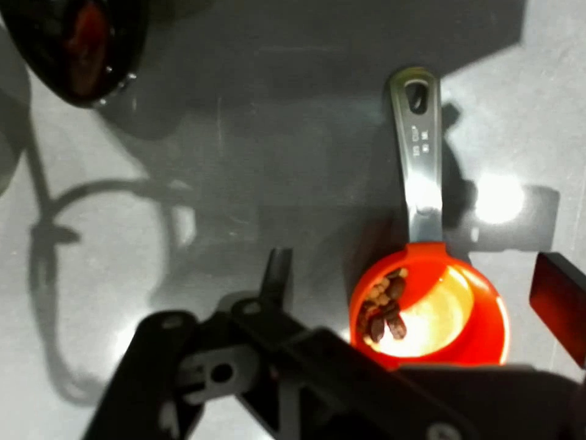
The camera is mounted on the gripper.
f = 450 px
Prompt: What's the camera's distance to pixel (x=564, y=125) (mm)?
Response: 184 mm

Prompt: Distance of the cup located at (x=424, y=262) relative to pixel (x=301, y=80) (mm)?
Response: 91 mm

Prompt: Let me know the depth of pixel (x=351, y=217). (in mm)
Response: 202 mm

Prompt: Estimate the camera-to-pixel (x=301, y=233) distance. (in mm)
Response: 206 mm

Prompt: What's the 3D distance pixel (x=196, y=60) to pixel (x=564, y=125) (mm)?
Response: 158 mm

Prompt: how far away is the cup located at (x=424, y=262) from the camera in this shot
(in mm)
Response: 186 mm

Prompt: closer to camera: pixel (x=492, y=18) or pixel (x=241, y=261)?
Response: pixel (x=492, y=18)

